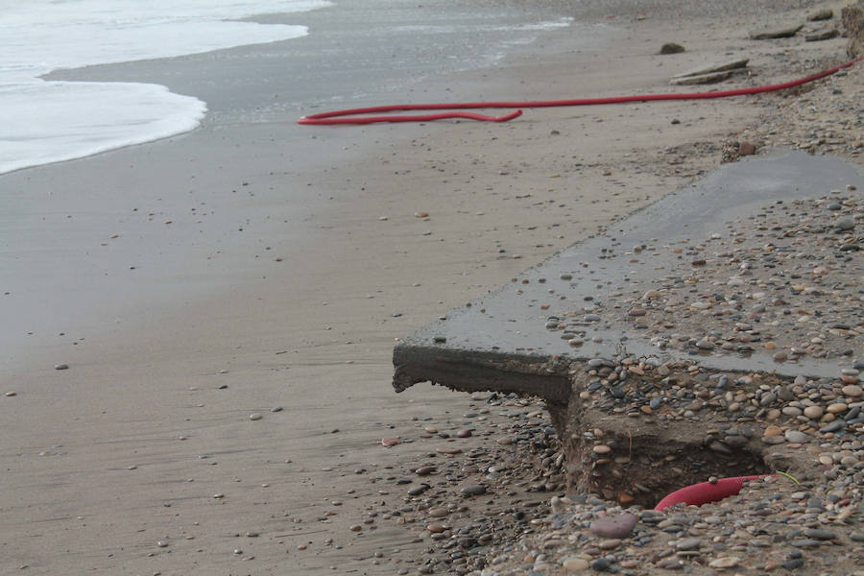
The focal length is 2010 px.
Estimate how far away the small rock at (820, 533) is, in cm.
444.1
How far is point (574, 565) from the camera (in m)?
4.50
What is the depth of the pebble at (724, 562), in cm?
433.2
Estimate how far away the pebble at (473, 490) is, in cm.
660.9
